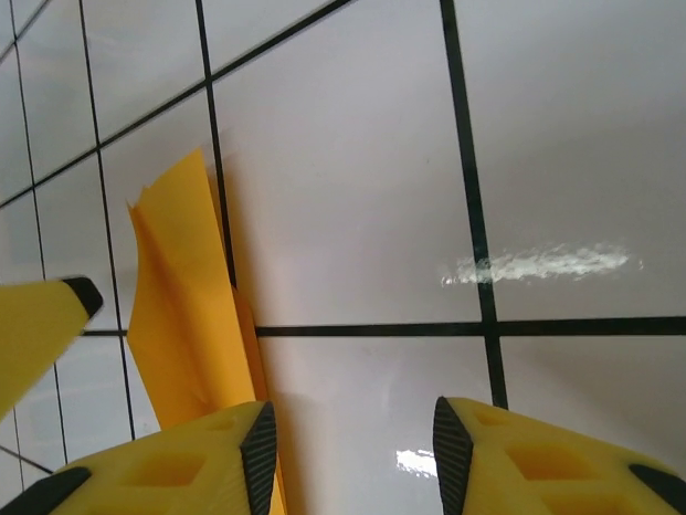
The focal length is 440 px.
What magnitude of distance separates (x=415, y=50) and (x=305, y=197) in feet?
0.184

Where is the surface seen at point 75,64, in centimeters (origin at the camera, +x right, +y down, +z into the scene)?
(-15.0, -10.8, 24.4)

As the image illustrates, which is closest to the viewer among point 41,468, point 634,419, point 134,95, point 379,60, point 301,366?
point 634,419

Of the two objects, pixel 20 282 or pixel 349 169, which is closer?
pixel 349 169

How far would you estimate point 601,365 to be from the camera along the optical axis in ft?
0.316

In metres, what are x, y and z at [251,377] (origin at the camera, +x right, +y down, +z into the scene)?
(-0.034, 0.044, 0.161)

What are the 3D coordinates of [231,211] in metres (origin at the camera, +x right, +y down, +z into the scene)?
(-0.043, -0.018, 0.170)

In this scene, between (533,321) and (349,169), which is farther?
(349,169)

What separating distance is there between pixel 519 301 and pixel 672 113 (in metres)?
0.050

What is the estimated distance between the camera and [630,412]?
0.094 m

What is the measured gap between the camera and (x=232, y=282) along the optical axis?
0.566ft

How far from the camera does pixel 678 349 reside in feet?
0.288

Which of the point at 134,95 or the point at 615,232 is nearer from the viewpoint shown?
the point at 615,232

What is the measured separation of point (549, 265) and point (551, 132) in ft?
0.101

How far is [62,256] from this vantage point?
0.894 feet

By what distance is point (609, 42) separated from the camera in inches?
3.61

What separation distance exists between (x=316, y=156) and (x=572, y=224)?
0.260 feet

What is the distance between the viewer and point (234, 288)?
16.8 cm

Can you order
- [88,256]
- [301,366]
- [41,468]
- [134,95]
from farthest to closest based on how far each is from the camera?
[41,468] → [88,256] → [134,95] → [301,366]

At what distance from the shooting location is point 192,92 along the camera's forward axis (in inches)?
7.11

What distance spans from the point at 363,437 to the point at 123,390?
16.0cm

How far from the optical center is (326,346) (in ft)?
0.475

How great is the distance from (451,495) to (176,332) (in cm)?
14.7
